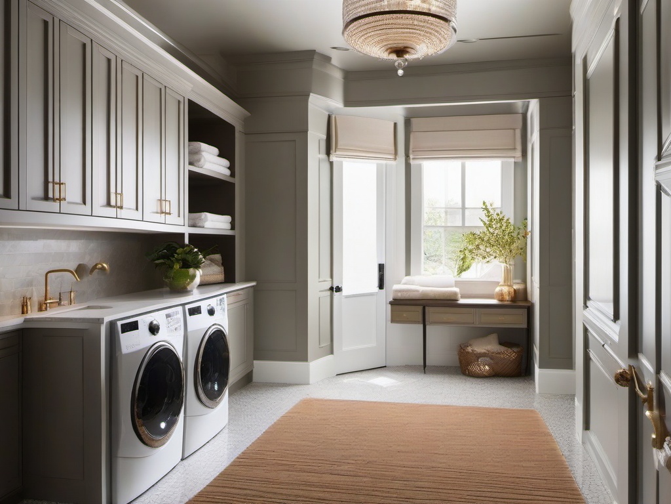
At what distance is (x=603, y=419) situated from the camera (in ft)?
8.43

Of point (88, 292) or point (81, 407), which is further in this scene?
point (88, 292)

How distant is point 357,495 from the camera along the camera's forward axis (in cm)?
259

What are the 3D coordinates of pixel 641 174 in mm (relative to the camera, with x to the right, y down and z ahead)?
(1015, -257, 1819)

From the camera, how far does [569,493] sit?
8.51 ft

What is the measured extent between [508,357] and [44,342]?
12.4 feet

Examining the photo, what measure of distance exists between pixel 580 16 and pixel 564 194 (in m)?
1.67

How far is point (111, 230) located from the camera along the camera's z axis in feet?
11.2

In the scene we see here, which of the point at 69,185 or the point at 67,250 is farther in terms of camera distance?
the point at 67,250

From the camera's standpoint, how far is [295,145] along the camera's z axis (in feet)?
15.3

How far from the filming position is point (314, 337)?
187 inches

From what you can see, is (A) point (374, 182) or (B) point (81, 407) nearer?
(B) point (81, 407)

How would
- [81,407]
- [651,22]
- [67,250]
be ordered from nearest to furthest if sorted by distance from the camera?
[651,22], [81,407], [67,250]

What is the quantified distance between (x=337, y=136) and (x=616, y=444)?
3430 millimetres

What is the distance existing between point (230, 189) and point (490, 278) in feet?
8.63

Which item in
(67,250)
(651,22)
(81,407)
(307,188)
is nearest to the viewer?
(651,22)

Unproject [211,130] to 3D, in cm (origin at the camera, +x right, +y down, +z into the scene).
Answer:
(-104, -101, 458)

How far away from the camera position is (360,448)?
3207mm

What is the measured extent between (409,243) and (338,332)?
116 centimetres

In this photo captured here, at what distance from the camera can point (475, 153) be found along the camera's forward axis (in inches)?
205

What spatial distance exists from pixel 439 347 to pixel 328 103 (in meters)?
2.57

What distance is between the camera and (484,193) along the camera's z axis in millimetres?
5387

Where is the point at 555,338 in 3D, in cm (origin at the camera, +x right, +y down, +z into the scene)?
(180, 71, 450)
